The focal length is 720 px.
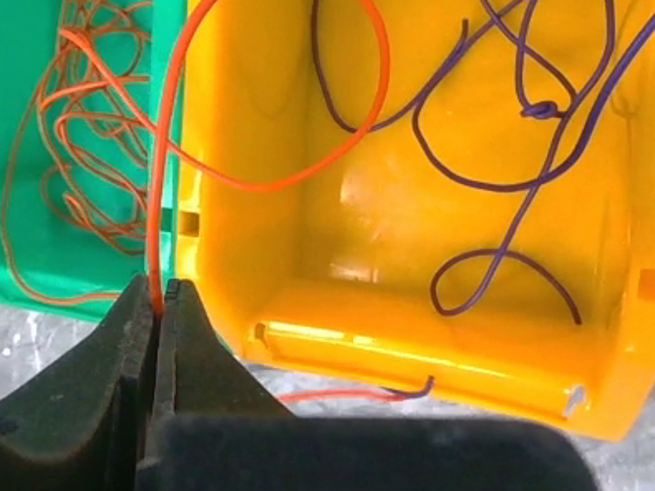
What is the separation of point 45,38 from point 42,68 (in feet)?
0.04

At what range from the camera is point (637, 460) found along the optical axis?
0.25 metres

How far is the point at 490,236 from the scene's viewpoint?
0.831ft

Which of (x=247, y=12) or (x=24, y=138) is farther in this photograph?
(x=24, y=138)

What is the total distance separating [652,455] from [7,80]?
0.26 metres

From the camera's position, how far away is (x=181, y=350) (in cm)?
9.8

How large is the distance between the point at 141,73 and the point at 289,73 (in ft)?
0.24

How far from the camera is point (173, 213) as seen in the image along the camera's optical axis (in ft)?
0.66

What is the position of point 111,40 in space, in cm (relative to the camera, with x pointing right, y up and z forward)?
(-8.8, 8.4, 28.1)

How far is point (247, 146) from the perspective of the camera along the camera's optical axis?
0.711ft

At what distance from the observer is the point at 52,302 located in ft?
0.86

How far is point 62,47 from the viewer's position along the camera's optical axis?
0.28 meters

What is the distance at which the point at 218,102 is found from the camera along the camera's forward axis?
0.631 feet

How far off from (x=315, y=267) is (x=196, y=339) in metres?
0.17

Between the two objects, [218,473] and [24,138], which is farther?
[24,138]

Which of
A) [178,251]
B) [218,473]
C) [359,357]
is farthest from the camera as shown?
[359,357]

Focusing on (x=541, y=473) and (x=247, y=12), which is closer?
(x=541, y=473)

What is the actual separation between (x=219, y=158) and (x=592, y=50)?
4.72 inches

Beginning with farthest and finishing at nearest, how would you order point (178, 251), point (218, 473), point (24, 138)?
point (24, 138), point (178, 251), point (218, 473)

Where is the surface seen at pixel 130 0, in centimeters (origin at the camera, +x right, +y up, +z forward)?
(-7.9, 9.9, 27.6)

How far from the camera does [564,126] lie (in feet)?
0.78

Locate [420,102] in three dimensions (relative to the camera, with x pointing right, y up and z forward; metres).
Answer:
(0.030, 0.049, 0.250)
